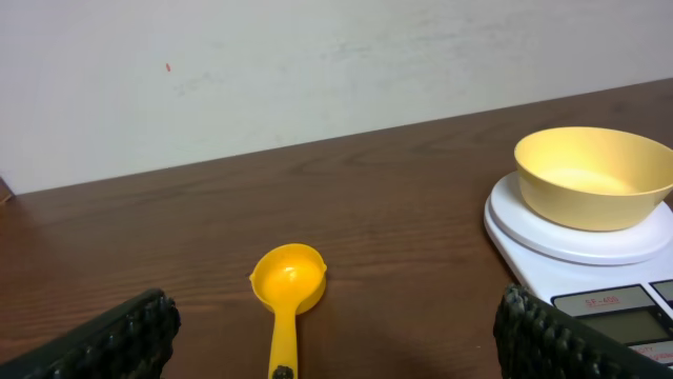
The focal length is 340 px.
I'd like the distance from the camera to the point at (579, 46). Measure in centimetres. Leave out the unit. 58.5
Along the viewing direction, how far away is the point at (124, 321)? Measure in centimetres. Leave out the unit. 7.6
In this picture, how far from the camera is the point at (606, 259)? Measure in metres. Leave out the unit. 0.260
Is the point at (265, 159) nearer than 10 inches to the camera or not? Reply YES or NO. NO.
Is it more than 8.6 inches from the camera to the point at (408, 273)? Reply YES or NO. YES.
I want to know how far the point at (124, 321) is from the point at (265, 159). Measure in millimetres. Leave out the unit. 498
